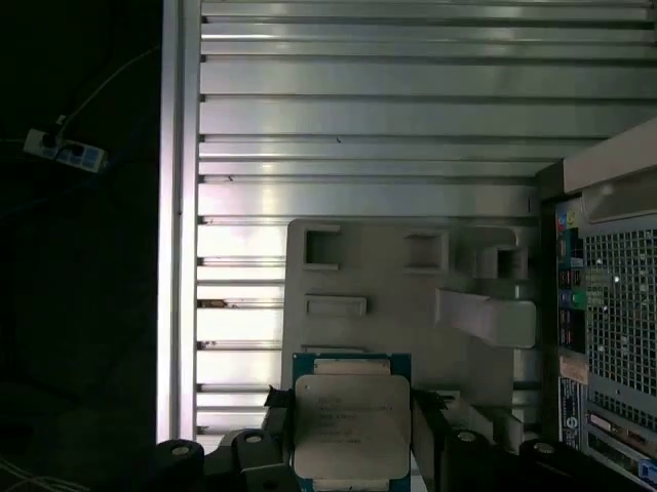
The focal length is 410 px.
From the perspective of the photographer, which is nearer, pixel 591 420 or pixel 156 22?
pixel 591 420

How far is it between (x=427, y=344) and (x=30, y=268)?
48.65 inches

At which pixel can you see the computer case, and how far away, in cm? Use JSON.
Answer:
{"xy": [606, 309], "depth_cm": 31.0}

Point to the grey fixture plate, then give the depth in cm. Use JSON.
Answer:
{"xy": [390, 278], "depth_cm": 38.0}

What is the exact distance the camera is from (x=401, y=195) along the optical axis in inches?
15.32

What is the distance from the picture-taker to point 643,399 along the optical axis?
0.27 m

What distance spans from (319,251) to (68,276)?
1.08m

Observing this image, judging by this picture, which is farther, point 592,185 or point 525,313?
point 592,185

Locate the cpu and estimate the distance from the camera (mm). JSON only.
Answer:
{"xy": [351, 432], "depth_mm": 146}

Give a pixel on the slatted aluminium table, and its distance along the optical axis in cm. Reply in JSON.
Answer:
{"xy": [359, 103], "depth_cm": 39.3}

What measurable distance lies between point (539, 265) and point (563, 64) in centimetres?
20.3

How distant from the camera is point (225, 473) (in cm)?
10.0

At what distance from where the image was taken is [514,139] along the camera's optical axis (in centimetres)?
39.6

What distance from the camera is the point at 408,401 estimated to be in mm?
148

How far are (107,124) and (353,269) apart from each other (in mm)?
1117

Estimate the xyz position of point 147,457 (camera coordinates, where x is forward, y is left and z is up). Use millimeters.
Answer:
(101, 45, -52)

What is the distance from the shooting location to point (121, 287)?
1165mm

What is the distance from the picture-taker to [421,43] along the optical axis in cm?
39.7

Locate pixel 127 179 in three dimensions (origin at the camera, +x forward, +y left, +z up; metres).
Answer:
(1.175, 0.578, 0.210)

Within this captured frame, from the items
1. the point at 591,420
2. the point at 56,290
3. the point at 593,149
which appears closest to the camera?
the point at 593,149

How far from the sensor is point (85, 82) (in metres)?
1.20
